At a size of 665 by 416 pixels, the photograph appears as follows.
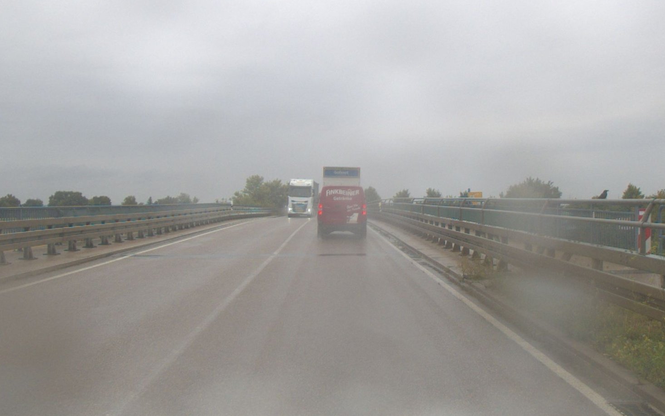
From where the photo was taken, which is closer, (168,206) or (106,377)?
(106,377)

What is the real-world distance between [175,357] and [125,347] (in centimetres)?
72

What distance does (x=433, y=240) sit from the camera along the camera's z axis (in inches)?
951

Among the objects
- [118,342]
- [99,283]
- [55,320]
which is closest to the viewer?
[118,342]

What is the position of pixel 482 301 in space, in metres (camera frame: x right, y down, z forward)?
(2.21, 1.32, 10.76)

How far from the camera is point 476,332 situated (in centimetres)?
840

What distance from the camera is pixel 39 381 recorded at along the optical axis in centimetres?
608

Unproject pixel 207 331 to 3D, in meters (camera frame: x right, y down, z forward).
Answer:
(-1.40, 1.32, 8.35)

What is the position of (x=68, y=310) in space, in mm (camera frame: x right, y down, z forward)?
(-3441, 1279, 9776)

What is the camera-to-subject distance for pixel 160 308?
10045mm

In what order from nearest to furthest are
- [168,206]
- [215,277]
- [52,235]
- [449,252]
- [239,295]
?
1. [239,295]
2. [215,277]
3. [52,235]
4. [449,252]
5. [168,206]

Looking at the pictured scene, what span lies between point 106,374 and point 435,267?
10.5 m

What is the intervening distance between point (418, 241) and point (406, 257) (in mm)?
5835

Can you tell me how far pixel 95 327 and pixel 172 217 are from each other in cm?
2053

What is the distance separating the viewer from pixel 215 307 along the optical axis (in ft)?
32.9

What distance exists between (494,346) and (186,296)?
5.36 meters

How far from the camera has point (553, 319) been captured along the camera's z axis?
8.81m

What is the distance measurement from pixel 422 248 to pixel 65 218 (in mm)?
9552

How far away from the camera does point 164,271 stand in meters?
15.2

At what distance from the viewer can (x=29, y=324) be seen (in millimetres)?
8753

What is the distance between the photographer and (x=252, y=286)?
41.2ft

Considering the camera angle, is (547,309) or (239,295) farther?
(239,295)

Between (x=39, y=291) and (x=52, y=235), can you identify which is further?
(x=52, y=235)
